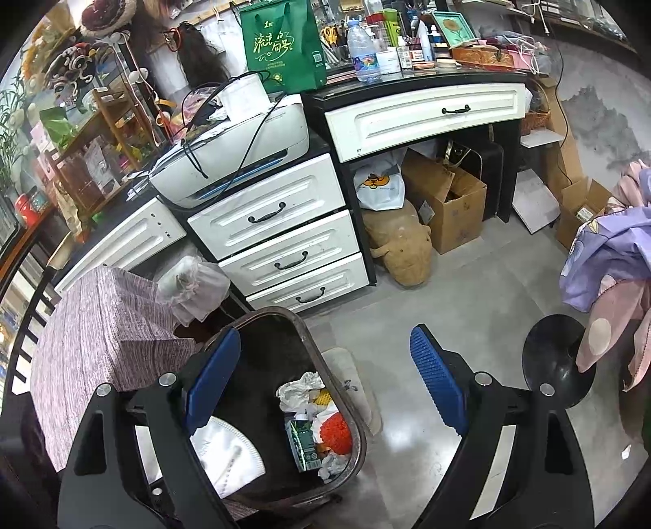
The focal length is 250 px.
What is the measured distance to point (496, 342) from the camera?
69.2 centimetres

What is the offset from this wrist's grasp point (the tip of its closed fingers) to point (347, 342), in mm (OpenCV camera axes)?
(72, 250, 746)

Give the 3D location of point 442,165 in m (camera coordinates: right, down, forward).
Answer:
(0.444, -0.381, 0.842)

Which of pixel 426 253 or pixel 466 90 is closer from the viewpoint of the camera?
pixel 466 90

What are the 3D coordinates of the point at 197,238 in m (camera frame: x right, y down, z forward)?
(-0.376, -0.073, 0.660)

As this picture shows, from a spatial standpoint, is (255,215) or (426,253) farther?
(426,253)

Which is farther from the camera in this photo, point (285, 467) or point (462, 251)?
point (462, 251)

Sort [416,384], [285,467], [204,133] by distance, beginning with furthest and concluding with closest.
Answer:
[416,384]
[204,133]
[285,467]

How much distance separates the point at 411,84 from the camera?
501 mm

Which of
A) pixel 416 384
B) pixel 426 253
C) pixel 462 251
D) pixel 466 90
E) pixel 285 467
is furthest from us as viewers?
pixel 462 251

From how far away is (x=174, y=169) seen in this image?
47.5 cm

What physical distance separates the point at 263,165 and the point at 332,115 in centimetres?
20.8

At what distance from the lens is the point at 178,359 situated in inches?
12.41

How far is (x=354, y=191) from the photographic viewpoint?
0.708 meters

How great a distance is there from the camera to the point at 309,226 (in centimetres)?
71.7

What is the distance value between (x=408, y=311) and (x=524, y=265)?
1.879 ft

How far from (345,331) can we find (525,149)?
110.2cm

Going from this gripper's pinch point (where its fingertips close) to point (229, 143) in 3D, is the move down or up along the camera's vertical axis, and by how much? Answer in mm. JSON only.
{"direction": "up", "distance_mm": 299}

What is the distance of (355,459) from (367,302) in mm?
757

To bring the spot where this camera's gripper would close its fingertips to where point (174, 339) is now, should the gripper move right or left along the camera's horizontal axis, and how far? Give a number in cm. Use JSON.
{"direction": "left", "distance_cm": 22.6}

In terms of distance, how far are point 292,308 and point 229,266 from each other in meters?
0.297

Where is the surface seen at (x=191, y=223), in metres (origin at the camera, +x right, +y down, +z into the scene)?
(-0.374, -0.112, 0.617)

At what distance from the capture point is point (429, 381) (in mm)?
86

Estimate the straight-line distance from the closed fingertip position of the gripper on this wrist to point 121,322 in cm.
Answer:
30.5

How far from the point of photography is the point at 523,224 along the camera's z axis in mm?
960

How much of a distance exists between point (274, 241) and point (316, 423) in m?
0.500

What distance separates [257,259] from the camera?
0.744m
